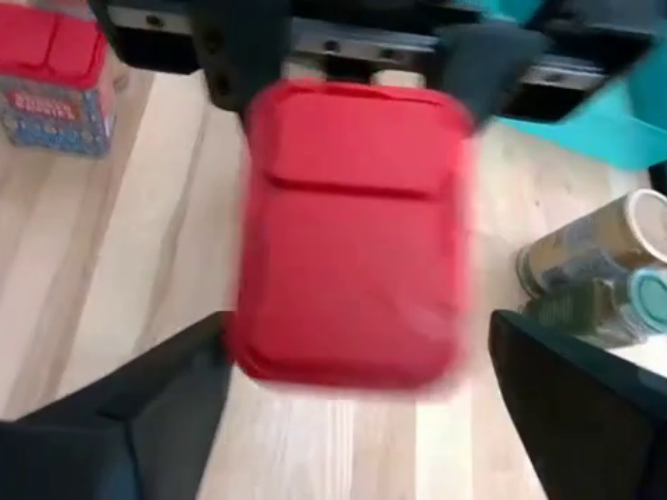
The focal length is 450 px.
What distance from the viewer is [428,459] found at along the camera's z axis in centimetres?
32.0

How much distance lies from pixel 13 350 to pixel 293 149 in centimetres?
25.7

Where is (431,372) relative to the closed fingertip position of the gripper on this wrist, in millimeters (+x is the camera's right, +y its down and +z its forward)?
(12, 4, -26)

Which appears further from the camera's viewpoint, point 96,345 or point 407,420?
point 407,420

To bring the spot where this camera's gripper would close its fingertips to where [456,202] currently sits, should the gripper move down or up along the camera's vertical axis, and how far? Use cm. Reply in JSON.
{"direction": "up", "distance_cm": 2.9}

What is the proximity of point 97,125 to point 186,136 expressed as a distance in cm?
7.3

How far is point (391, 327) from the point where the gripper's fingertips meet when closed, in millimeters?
25

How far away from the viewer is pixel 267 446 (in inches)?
11.27

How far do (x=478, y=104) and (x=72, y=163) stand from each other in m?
0.28

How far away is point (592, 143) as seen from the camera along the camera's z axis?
19.04 inches

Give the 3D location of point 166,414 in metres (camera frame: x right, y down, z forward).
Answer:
(-0.026, 0.025, 0.068)

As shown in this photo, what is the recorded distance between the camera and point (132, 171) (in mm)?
319

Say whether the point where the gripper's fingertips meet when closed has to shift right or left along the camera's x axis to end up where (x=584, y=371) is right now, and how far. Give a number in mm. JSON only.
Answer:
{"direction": "right", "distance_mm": 35}

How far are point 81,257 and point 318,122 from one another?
0.834 ft

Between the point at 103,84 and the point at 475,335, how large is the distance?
325 millimetres

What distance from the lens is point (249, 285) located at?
3.35 inches

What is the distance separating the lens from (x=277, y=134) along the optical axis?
0.09 meters

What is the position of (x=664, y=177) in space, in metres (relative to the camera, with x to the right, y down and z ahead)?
(0.370, -0.081, 0.514)

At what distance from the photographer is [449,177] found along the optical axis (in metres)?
0.09

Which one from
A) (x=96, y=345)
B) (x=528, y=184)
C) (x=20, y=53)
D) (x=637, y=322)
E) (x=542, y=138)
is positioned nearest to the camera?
(x=20, y=53)

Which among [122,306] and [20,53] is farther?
[122,306]

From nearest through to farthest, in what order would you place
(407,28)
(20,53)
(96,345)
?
(407,28) → (20,53) → (96,345)

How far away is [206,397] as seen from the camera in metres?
0.09

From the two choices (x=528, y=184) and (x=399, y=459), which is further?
(x=528, y=184)

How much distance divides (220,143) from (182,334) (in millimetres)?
287

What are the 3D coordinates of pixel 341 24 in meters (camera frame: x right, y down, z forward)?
(0.002, -0.073, 0.146)

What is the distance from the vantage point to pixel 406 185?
91 mm
